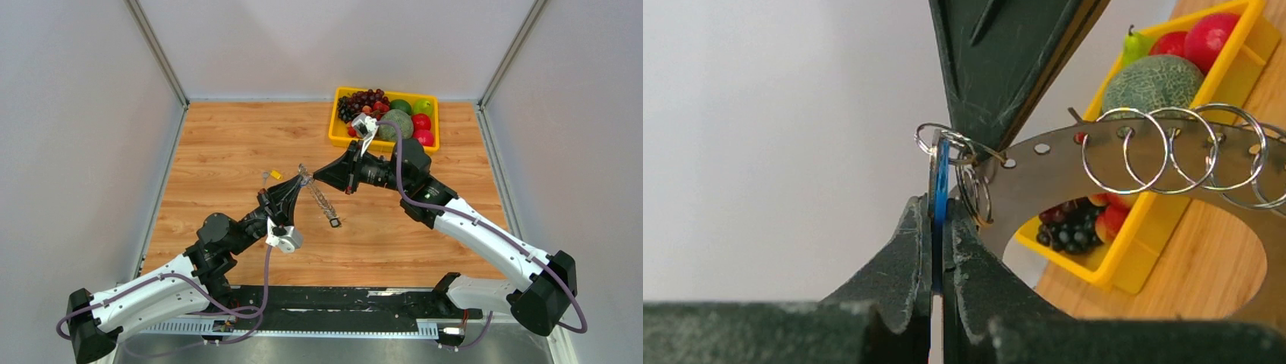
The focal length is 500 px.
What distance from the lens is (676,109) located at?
2.109 ft

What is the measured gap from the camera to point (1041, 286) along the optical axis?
0.744 metres

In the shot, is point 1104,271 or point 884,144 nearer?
point 1104,271

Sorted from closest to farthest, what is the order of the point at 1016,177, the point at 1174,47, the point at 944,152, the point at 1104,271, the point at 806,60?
1. the point at 944,152
2. the point at 1016,177
3. the point at 1104,271
4. the point at 1174,47
5. the point at 806,60

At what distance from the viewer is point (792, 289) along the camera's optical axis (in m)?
0.680

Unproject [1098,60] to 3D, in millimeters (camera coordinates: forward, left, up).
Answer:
(833, -222, 202)

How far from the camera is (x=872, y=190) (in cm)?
71.5

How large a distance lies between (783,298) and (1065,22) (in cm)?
63.6

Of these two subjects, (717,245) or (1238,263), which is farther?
(717,245)

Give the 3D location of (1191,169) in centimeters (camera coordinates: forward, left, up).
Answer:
(14.7, -6.5, 0.4)

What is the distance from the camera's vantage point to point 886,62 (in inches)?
28.50

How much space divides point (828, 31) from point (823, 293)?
368 millimetres

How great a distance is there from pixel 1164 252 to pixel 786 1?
584 mm

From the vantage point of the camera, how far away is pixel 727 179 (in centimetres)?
66.0

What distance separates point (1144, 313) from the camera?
1.774ft

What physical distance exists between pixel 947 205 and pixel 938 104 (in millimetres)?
626

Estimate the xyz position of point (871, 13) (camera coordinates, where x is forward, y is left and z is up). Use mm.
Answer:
(718, 138, 246)

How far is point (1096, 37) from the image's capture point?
83.3cm

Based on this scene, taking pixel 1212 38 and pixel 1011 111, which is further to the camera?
pixel 1212 38

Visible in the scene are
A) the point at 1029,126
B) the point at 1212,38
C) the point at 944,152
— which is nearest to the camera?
the point at 944,152

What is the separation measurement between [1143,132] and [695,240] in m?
0.654

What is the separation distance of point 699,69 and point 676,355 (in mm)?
724

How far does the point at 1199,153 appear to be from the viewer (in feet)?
0.476
